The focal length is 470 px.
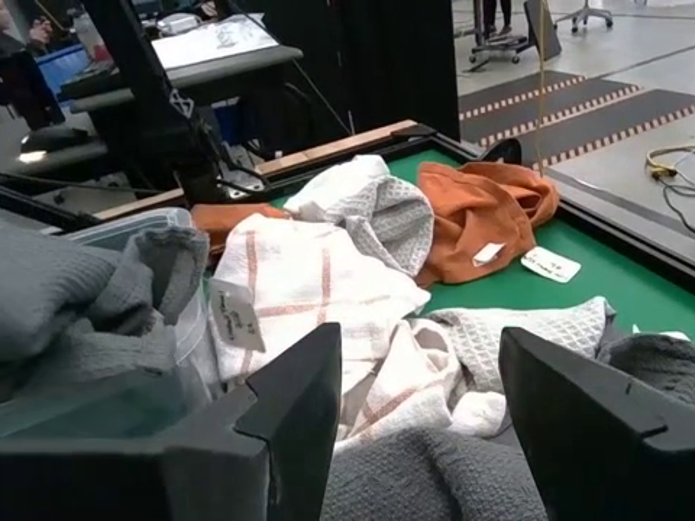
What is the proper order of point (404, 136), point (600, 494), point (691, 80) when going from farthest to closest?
point (691, 80) → point (404, 136) → point (600, 494)

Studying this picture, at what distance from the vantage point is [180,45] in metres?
1.189

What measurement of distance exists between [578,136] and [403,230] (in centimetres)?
282.0

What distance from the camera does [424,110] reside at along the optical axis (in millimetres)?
2216

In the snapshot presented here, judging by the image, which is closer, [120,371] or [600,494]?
[600,494]

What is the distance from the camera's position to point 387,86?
2099 millimetres

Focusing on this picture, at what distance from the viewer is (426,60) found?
2051 millimetres

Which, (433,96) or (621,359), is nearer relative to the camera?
(621,359)

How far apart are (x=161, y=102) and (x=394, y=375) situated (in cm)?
49.2

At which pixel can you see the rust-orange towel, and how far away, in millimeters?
(481, 210), 475 millimeters

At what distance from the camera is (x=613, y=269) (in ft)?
1.397

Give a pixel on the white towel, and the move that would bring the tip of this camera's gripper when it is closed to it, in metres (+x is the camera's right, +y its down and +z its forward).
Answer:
[296, 282], offset (-0.054, -0.003, 0.228)

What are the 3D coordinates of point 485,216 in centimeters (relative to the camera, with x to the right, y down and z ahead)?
(14.2, -4.5, 47.3)

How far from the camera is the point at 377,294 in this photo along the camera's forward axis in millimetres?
328

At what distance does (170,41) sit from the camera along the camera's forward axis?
1255 mm

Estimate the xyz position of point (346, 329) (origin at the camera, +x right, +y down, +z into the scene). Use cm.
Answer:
(0.0, 4.5, 30.9)

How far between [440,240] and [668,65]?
13.956ft

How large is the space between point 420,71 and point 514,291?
1.868 m

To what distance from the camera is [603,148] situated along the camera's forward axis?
2.611 metres
